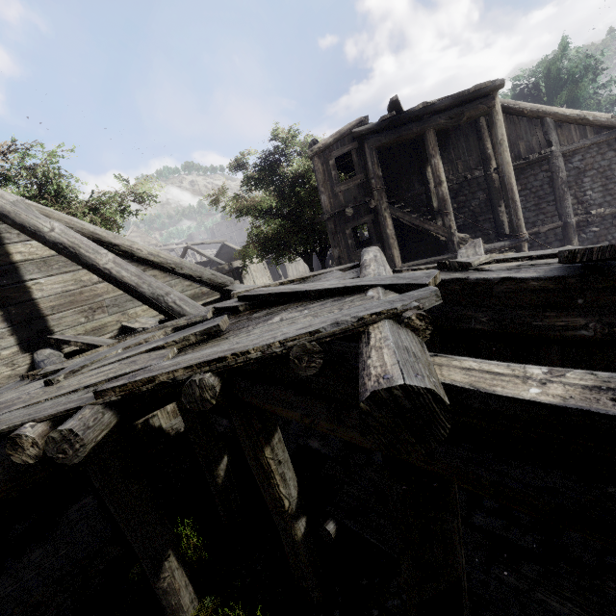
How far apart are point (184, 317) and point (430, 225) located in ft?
35.4

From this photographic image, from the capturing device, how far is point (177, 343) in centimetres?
284

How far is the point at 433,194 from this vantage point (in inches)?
542

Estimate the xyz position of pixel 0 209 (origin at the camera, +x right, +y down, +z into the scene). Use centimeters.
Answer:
(-482, -155, 482)

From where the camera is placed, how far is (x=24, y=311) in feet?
18.9

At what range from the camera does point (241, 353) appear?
2.09 m

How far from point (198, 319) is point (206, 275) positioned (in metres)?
4.30

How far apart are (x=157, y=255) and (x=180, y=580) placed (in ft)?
20.9

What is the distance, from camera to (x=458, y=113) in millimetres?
11109

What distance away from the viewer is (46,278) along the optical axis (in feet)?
19.5

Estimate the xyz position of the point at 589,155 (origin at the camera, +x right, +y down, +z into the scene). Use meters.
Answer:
(11.39, -6.17, 12.46)

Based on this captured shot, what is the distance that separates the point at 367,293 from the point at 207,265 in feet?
120

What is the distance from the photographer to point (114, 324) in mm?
6719

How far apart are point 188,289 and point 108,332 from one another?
1.99 metres

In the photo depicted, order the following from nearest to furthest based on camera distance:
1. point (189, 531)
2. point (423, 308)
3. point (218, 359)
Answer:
point (218, 359)
point (423, 308)
point (189, 531)

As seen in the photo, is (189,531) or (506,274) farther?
(189,531)

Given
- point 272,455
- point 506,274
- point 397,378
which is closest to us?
point 397,378

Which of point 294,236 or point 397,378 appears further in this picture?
point 294,236

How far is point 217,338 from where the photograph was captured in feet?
9.49

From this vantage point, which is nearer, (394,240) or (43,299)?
(43,299)

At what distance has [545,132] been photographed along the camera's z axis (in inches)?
493

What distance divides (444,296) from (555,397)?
2886mm

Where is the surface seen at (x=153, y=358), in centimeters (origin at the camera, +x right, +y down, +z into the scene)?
(-130, 43, 259)
